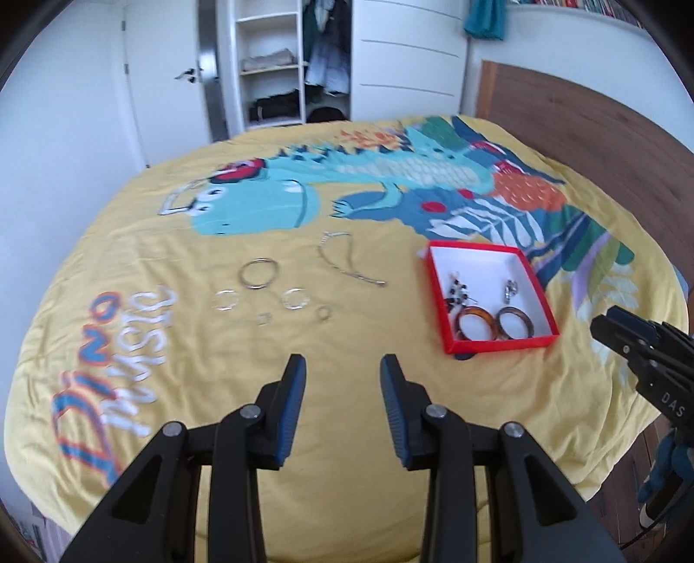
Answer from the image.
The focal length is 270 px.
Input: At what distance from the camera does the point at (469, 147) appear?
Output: ~81.0 centimetres
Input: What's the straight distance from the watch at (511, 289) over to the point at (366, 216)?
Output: ~33.1 centimetres
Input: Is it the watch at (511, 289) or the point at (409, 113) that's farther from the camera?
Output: the point at (409, 113)
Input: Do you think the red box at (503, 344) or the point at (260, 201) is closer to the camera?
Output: the red box at (503, 344)
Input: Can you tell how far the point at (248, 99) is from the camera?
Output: ~130.3 centimetres
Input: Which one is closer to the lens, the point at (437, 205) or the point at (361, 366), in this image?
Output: the point at (361, 366)
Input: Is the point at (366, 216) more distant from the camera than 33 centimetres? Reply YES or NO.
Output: YES
